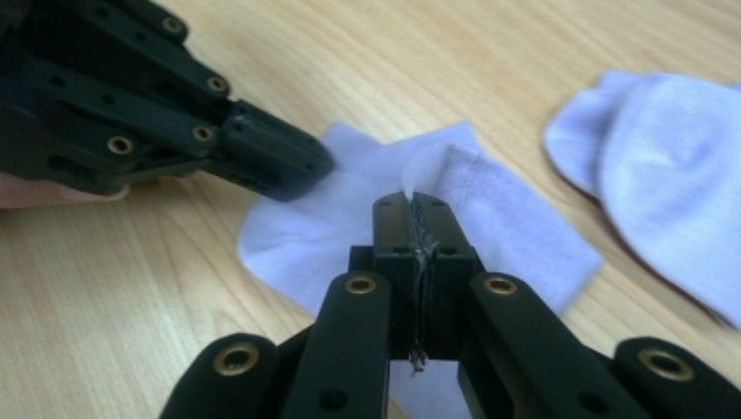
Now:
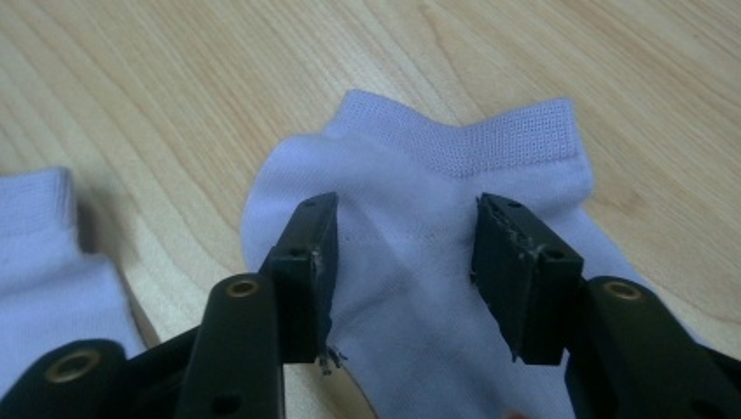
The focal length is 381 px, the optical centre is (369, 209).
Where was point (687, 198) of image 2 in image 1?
out of view
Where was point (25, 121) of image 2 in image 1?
[372, 118]
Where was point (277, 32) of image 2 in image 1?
[544, 65]
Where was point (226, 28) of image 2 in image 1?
[506, 62]
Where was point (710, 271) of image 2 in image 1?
out of view
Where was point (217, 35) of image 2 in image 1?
[500, 66]
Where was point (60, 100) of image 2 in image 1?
[394, 104]
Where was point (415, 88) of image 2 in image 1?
hidden
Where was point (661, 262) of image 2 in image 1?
out of view
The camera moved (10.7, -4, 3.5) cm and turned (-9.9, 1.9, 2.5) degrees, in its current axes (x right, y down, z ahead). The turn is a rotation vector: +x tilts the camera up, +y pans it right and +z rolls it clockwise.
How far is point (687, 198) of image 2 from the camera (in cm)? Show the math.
Same point in image 1: out of view, so can't triangulate
Estimated depth ≈ 11.6 cm
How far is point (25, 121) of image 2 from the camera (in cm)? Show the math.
Same point in image 1: (372, 118)
Lens distortion: small
With the camera's turn undone = (372, 118) rotated by (9.9, -1.9, -2.5) degrees = (353, 45)
Shift in x = 353 - 25 = 328 px
Pixels from centre = 353 - 369 = -16 px
Depth = (focal length · move right - pixels from centre · move ahead) / shift = (381 · 10.7 - (-16) · 3.5) / 328 = (4076.7 - (-56)) / 328 = 4132.7 / 328 = 12.6 cm
